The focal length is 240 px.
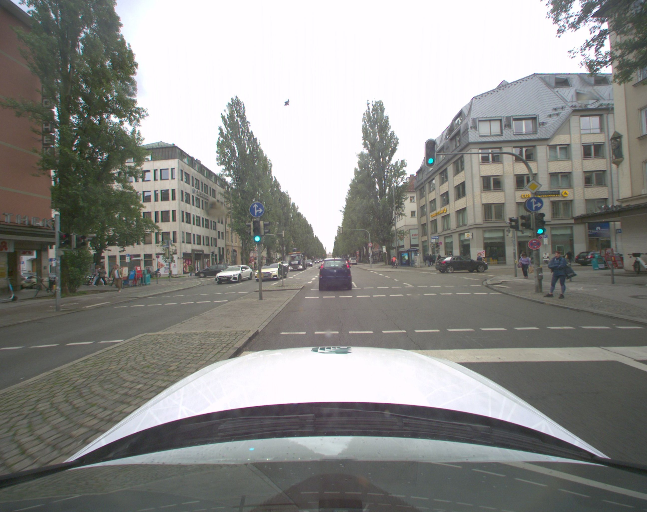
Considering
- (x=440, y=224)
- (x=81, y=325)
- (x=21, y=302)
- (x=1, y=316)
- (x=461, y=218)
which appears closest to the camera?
(x=81, y=325)

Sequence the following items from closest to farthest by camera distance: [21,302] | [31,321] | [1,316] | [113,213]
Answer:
[31,321], [1,316], [21,302], [113,213]

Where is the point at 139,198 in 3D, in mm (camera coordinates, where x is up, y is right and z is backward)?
(4259, -14629, -18828)

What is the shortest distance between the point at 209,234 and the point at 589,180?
59936 mm

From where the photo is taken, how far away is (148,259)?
38263 millimetres

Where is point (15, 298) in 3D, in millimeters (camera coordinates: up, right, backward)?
(-2221, -16112, -12475)

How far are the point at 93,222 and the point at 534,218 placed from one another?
4212 centimetres

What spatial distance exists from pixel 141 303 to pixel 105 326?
465cm

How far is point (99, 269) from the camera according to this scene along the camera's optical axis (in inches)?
783

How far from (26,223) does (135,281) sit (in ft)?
22.7

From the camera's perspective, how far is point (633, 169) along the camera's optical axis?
13.8 meters

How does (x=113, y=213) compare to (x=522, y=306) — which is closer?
(x=522, y=306)

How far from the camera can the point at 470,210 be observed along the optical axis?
98.1 feet

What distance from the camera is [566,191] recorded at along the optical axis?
94.2ft

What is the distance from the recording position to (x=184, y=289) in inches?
657

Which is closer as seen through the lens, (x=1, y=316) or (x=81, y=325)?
(x=81, y=325)

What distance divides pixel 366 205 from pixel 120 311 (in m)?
37.3

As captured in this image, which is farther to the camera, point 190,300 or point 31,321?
point 190,300

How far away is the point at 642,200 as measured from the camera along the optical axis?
44.1ft

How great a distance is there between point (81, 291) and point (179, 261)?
79.2 ft

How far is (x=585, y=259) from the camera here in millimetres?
24735

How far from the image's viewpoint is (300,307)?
8091mm

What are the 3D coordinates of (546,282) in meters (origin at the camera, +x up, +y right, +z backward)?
(-1.41, 11.05, -12.26)
